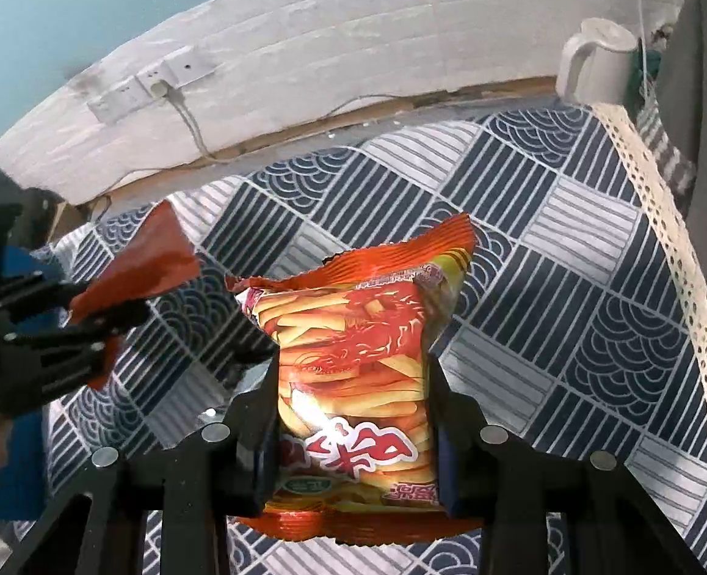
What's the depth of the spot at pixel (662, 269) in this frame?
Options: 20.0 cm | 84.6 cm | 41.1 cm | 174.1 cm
20.0 cm
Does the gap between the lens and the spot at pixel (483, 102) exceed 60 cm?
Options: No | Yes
Yes
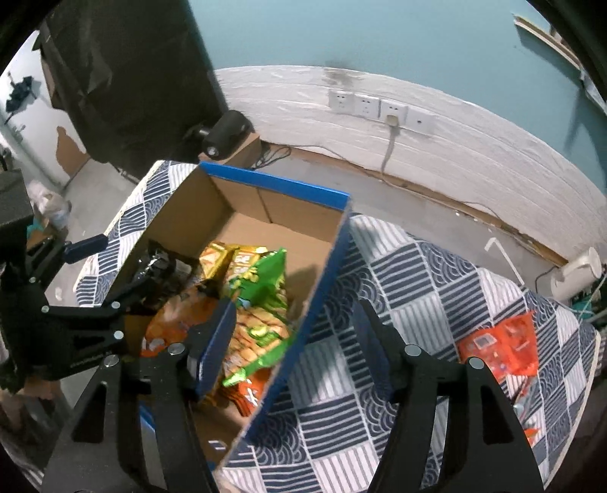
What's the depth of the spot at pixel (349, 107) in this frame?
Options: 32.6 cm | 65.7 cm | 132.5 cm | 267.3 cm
65.7 cm
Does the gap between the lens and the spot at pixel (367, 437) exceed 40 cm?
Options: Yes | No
No
